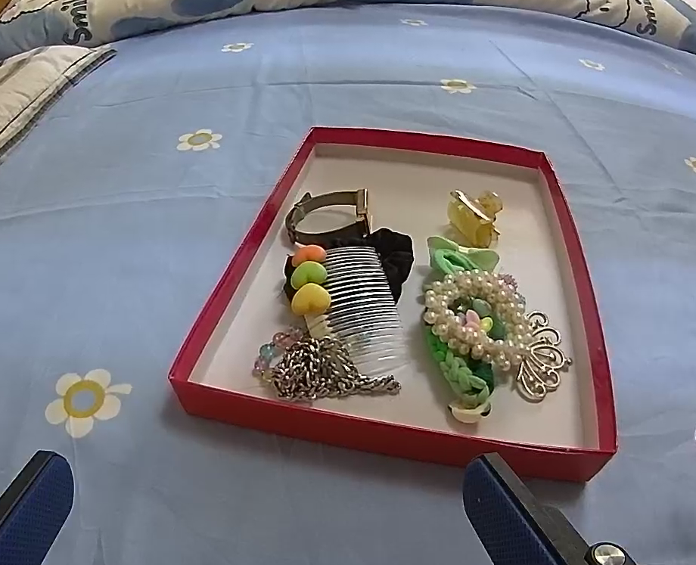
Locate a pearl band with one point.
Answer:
(476, 310)

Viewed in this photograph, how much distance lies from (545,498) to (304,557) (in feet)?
0.371

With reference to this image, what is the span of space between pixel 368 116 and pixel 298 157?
0.139 meters

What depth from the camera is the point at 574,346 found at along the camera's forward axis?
251mm

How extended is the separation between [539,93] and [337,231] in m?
0.408

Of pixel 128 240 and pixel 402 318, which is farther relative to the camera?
pixel 128 240

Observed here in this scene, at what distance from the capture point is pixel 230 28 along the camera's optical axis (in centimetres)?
74.8

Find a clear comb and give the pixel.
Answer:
(362, 302)

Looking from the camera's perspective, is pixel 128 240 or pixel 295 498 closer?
pixel 295 498

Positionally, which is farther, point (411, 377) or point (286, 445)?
point (411, 377)

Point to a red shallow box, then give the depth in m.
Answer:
[207,389], 0.200 m

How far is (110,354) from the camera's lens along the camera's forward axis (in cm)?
24.3

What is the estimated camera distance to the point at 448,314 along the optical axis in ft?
0.771

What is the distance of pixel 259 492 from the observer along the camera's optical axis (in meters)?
0.189

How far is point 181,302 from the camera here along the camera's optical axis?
0.908 feet

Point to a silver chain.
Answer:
(321, 372)

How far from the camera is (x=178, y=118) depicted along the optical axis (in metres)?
0.481

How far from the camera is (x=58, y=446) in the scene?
0.642ft

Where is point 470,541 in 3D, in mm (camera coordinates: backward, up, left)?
(-174, -108, -57)

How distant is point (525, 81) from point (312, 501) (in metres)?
0.589

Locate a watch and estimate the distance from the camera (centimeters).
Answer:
[328, 212], 35.2 centimeters

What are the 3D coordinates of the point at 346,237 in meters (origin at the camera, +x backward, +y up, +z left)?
(-0.302, 0.029, 0.000)
